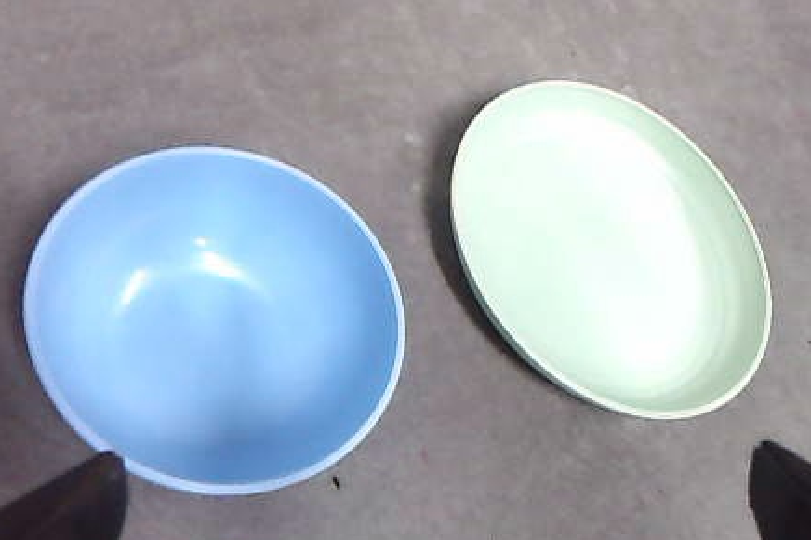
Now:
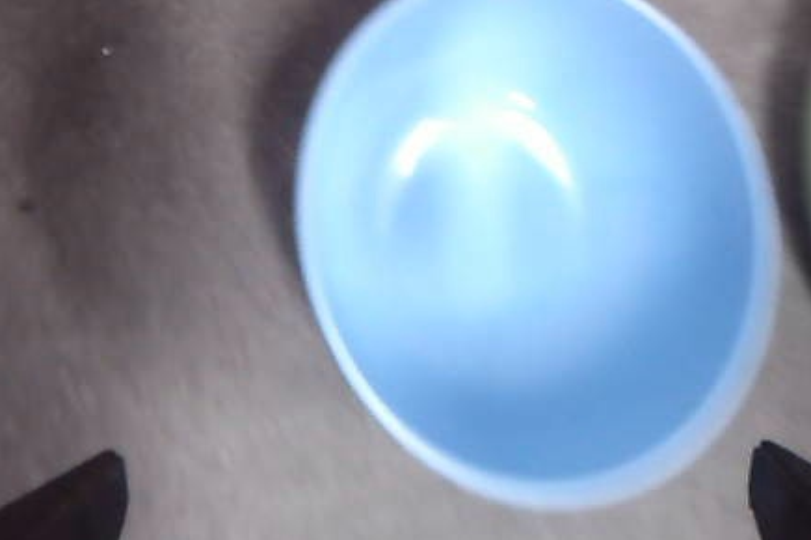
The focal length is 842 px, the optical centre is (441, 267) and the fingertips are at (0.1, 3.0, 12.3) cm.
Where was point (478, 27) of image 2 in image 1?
[163, 198]
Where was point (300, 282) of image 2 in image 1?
[47, 398]
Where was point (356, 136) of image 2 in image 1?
[78, 286]
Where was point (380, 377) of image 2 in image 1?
[131, 447]
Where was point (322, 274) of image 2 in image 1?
[61, 386]
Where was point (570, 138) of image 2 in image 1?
[255, 265]
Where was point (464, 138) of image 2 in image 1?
[169, 279]
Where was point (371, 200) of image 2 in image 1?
[100, 329]
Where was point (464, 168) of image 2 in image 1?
[172, 297]
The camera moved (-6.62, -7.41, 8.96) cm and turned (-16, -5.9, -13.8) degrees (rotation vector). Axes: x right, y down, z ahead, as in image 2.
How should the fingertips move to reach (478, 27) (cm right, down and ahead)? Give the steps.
Same point in image 1: (163, 198)
Lens distortion: small
With the camera's turn undone = (163, 198) rotated by (16, 5.9, 13.8) degrees = (294, -102)
Disparity in x = 294 − 478 = -184 px
Pixels from centre = 294 − 441 = -147 px
Depth = (focal length × move right − pixels from centre × move ahead) ÷ disparity = (842 × (-6.62) − (-147) × 8.96) ÷ (-184) = (-5574.04 − (-1317.12)) ÷ (-184) = -4256.92 ÷ (-184) = 23.1 cm
Right of the camera = (x − centre x) × depth ÷ focal length = (478 − 441) × 23.1 ÷ 842 = 1.0 cm
Down from the camera = (y − centre y) × depth ÷ focal length = (27 − 267) × 23.1 ÷ 842 = -6.6 cm
Offset = (right, down, depth) − fingertips = (1.0, -6.6, 23.1) − (0.1, 3.0, 12.3) = (0.9, -9.6, 10.8) cm
Between the fingers? no
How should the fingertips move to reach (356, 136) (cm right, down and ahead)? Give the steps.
Same point in image 1: (78, 286)
Lens distortion: small
With the camera's turn undone = (78, 286) rotated by (16, 5.9, 13.8) degrees = (197, -27)
Disparity in y = -27 − 136 = -163 px
Pixels from centre = -27 − 267 = -294 px
Depth = (focal length × move down − pixels from centre × move ahead) ÷ disparity = (842 × (-7.41) − (-294) × 8.96) ÷ (-163) = (-6239.22 − (-2634.24)) ÷ (-163) = -3604.98 ÷ (-163) = 22.1 cm
Right of the camera = (x − centre x) × depth ÷ focal length = (356 − 441) × 22.1 ÷ 842 = -2.2 cm
Down from the camera = (y − centre y) × depth ÷ focal length = (136 − 267) × 22.1 ÷ 842 = -3.4 cm
Offset = (right, down, depth) − fingertips = (-2.2, -3.4, 22.1) − (0.1, 3.0, 12.3) = (-2.3, -6.4, 9.8) cm
Between the fingers? no
